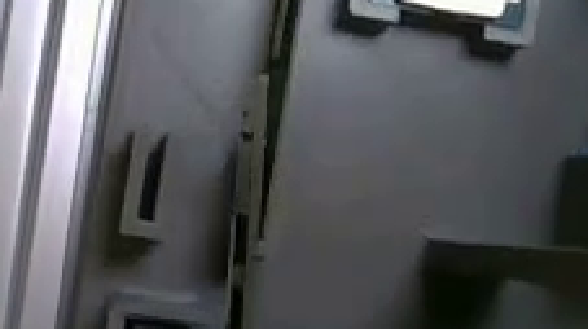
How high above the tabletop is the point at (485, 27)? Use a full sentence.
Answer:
The point at (485, 27) is 2.2 centimetres above the tabletop.
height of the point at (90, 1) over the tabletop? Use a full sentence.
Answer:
Relative to the tabletop, the height of the point at (90, 1) is 0.0 centimetres.
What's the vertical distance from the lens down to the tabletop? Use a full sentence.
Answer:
The lens's height over the tabletop is 35.7 centimetres.
